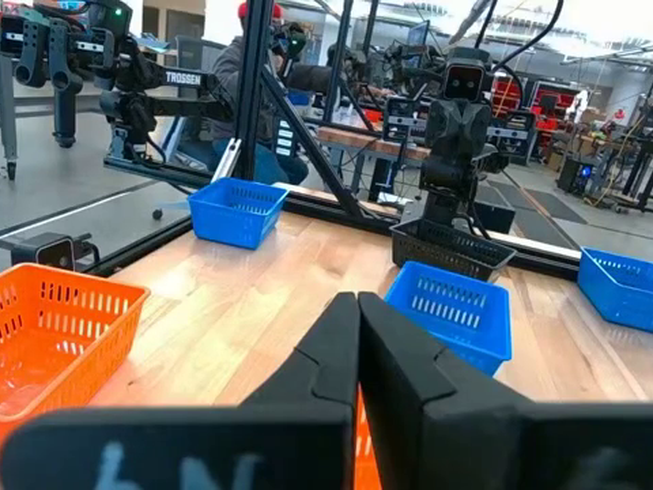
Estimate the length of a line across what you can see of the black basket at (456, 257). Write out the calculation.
Physical size ≈ 17.4 cm
Opposite edges: (393, 239), (508, 259)
Size in pixels = √((508 − 393)² + (259 − 239)²) = 117 px
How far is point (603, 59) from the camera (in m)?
4.41
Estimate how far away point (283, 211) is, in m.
0.77
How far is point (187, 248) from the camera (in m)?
0.56
